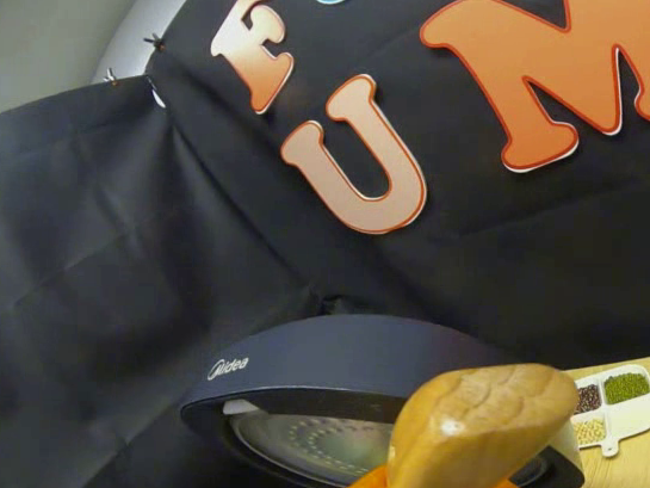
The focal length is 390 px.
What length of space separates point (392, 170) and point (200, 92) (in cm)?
62.1

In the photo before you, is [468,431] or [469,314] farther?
[469,314]

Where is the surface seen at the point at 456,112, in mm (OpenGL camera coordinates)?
(185, 231, -528)

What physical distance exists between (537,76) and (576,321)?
0.46 meters

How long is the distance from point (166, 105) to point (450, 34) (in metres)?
0.90

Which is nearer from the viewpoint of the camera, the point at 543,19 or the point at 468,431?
the point at 468,431

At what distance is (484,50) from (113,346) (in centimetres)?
93.1

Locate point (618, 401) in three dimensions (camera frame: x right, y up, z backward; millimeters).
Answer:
(406, -253, -384)

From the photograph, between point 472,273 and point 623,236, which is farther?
point 472,273

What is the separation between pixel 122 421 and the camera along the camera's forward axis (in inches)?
25.93

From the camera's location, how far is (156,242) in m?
0.91

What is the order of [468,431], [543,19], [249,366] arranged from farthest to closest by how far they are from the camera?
[543,19] > [249,366] > [468,431]

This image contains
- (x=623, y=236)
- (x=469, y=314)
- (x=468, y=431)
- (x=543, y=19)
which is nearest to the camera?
(x=468, y=431)

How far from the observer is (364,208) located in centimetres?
75.0

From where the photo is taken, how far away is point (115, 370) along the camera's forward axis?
0.72 metres

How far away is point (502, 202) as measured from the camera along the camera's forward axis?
0.55m

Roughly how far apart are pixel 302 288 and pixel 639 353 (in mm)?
833

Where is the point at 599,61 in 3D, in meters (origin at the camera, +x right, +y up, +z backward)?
(0.322, 0.285, -0.347)

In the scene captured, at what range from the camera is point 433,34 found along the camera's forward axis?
478 mm

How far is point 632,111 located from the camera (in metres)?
0.35

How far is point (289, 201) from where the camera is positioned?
0.91 metres

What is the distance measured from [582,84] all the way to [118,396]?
1.04 m

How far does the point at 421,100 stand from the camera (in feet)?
1.83
